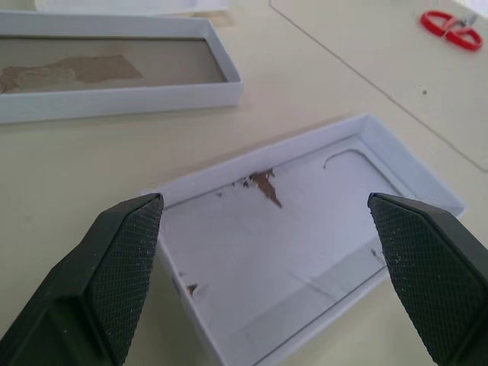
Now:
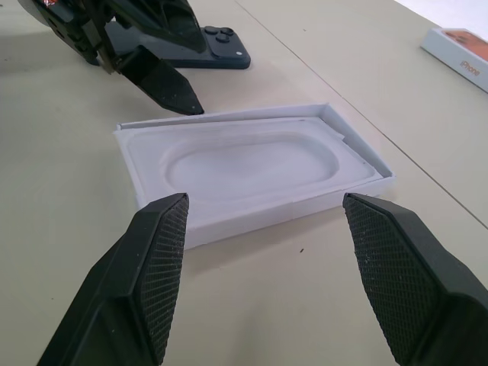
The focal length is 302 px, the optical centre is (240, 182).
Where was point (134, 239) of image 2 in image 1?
on the gripper
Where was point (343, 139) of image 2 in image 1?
moved
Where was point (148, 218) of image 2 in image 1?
on the gripper
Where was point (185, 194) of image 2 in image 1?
on the gripper
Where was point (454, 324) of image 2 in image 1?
on the gripper
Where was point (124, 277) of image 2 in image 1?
on the gripper
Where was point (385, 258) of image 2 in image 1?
on the gripper
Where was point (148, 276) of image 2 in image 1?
on the gripper
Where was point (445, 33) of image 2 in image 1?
out of view
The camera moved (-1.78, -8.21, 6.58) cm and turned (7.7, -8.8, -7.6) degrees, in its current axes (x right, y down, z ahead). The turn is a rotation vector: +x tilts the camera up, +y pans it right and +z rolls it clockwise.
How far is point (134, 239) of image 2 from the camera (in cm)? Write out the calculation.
Match in image 1: it moves with the camera, so can't triangulate
Depth by eye ≈ 6.8 cm
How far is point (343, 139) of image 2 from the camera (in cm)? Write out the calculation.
Match in image 1: it moved, so can't triangulate
Depth by eye ≈ 25.3 cm
